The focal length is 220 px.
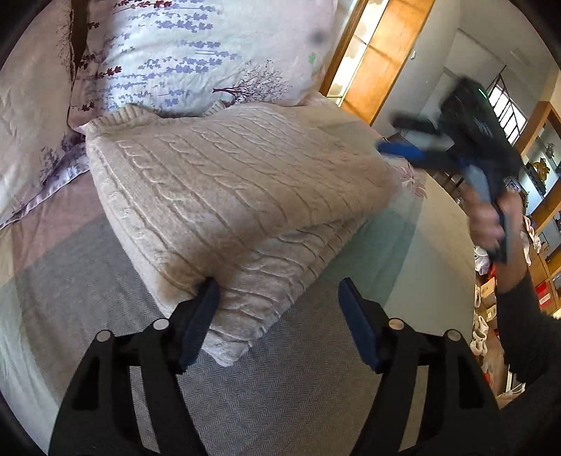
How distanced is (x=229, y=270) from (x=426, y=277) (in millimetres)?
221

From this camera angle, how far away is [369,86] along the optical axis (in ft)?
3.554

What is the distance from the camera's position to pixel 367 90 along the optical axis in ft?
3.627

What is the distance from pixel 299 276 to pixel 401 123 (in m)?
0.153

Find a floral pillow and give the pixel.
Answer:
(196, 52)

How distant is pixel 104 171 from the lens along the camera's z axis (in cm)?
10.7

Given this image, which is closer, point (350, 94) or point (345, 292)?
point (345, 292)

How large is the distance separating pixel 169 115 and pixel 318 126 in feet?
0.741

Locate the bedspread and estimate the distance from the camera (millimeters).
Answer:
[288, 392], 106 millimeters

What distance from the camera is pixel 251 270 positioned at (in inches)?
4.44

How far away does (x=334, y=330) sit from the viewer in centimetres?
14.1

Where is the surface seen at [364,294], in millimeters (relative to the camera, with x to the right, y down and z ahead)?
(72, 54, 166)

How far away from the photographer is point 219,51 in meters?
0.172

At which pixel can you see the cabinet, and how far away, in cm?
(382, 59), 91.2 cm

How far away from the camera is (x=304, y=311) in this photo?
144 millimetres

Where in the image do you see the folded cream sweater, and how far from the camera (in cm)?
(228, 196), 11.2 cm

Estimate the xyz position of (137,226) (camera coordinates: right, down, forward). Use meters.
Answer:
(-0.073, -0.002, 0.093)

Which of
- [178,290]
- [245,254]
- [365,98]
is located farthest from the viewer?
[365,98]

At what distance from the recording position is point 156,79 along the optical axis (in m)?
0.157

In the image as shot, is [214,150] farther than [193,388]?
Yes

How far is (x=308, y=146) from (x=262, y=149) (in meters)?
0.050
